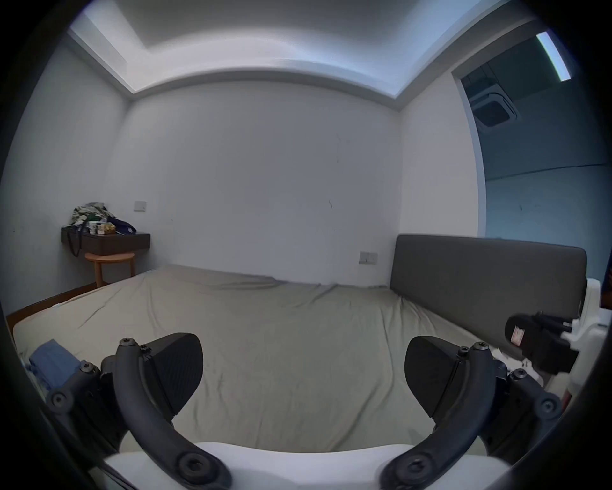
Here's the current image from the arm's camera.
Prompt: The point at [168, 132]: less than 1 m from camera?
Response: No

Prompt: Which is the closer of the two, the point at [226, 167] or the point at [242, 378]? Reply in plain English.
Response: That would be the point at [242, 378].

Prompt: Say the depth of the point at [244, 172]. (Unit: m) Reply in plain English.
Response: Close to 1.36 m.

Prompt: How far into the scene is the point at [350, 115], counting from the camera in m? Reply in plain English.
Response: Maybe 1.41 m.

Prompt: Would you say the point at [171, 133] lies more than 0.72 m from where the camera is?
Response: Yes

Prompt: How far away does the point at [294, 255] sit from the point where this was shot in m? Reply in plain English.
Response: 1.46 m, roughly.

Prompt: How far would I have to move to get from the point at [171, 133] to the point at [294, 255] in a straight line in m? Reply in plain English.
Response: The distance is about 1.70 m.

